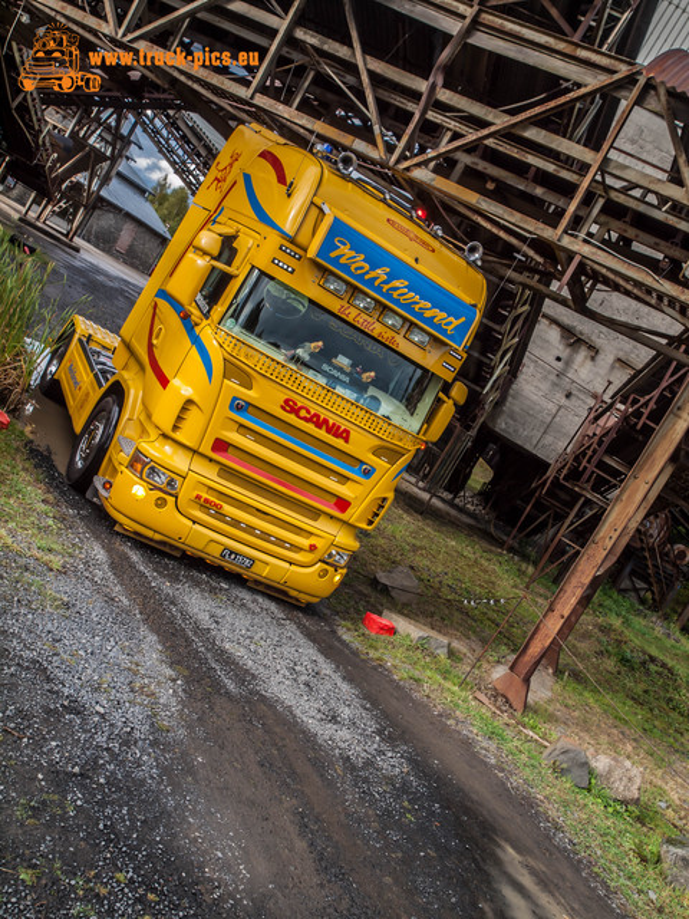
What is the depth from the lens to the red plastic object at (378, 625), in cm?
798.4
